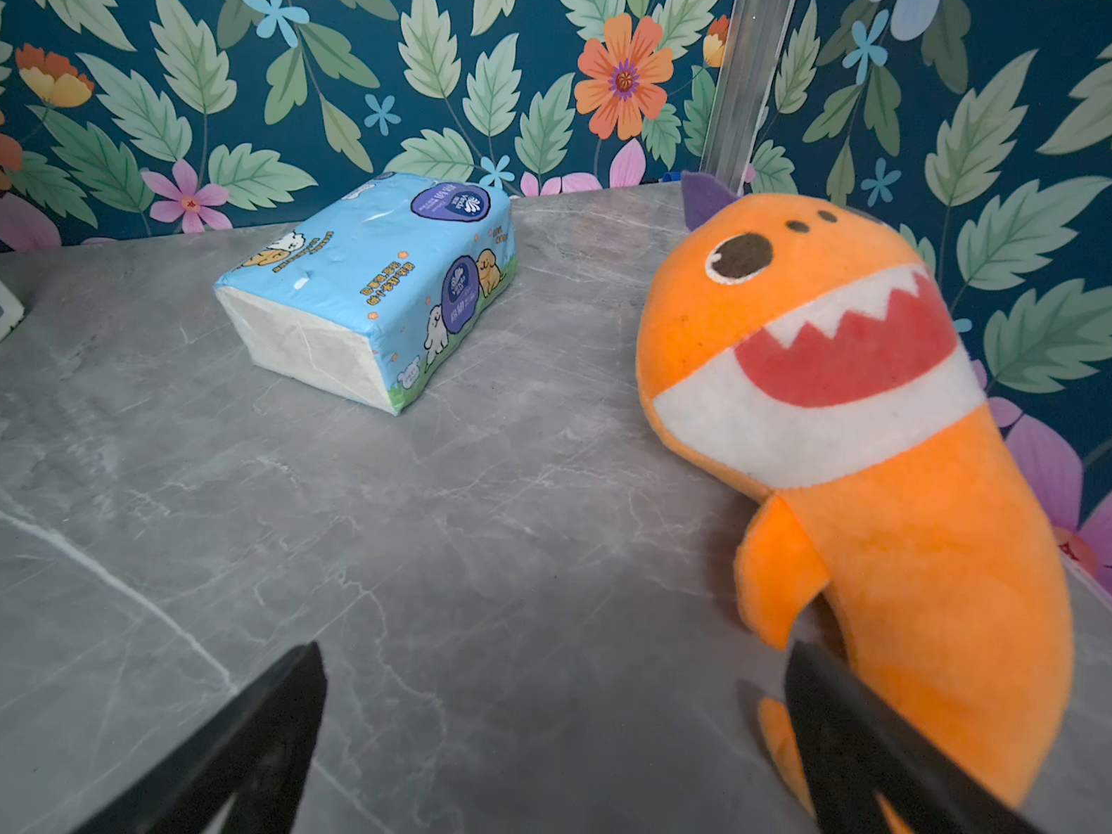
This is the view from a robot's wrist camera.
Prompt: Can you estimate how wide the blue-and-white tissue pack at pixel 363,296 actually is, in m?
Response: 0.106 meters.

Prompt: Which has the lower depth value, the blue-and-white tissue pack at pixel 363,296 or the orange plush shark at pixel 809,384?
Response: The orange plush shark.

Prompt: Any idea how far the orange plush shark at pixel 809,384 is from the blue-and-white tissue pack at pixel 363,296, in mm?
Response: 182 millimeters.

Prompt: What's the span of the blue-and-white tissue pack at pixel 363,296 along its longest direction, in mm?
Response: 156 millimeters.

